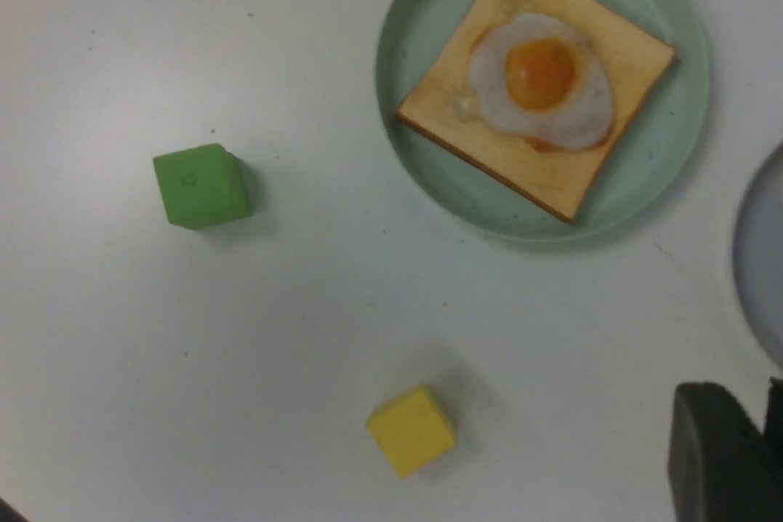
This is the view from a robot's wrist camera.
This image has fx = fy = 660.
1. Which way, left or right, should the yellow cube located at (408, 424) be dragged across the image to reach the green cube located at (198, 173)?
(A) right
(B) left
B
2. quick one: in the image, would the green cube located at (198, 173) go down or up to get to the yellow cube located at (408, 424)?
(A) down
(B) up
A
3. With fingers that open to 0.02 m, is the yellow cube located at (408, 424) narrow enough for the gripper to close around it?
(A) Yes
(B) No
B
